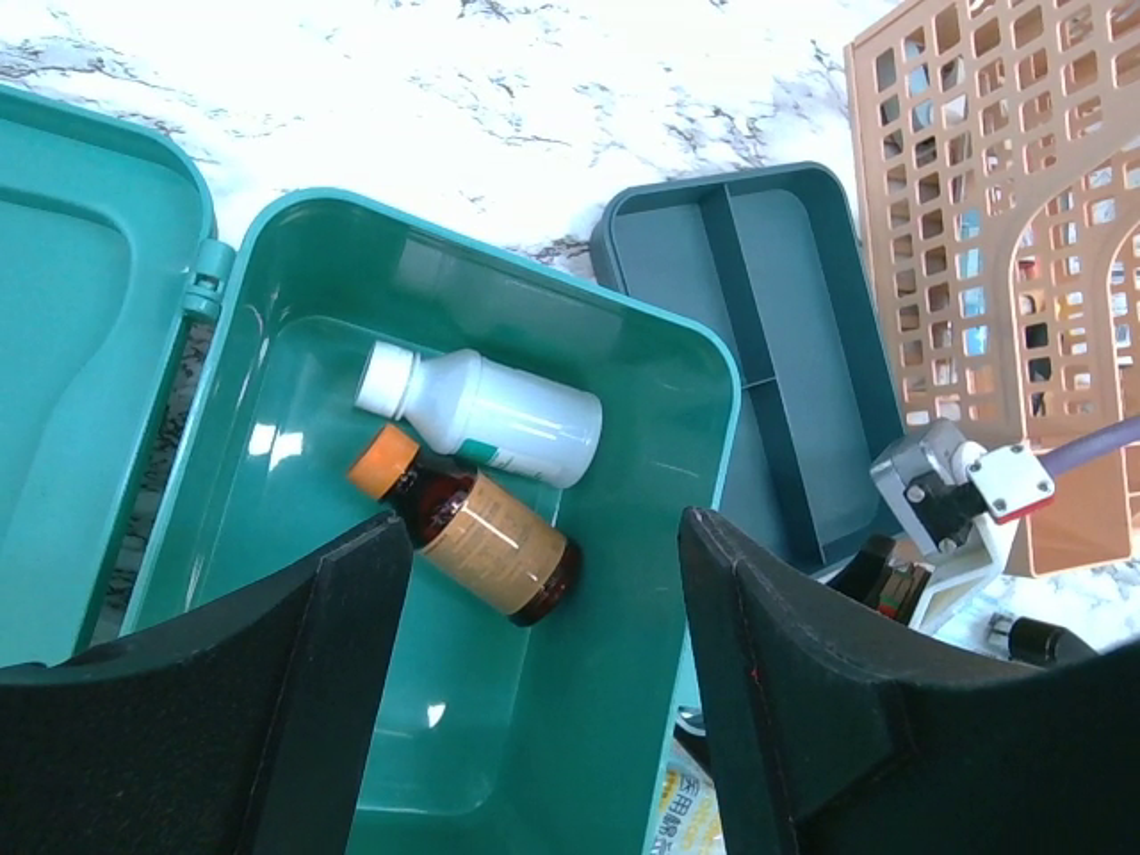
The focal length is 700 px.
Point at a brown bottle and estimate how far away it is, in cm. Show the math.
Pixel: (476, 533)
Opposite edges: (367, 449), (561, 597)
Apparent span = sqrt((561 - 367)**2 + (597 - 449)**2) = 244 px
Actual span ~ 9.8 cm
Depth = focal length * actual span / apparent span = 700 * 9.8 / 244 = 28.1 cm
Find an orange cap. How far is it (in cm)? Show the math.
Pixel: (394, 449)
Opposite edges: (362, 488), (406, 434)
Apparent span = sqrt((406 - 362)**2 + (488 - 434)**2) = 70 px
Actual span ~ 2.7 cm
Depth = focal length * actual span / apparent span = 700 * 2.7 / 70 = 27.0 cm
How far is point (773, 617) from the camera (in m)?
0.09
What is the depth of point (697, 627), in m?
0.13
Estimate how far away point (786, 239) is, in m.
0.40
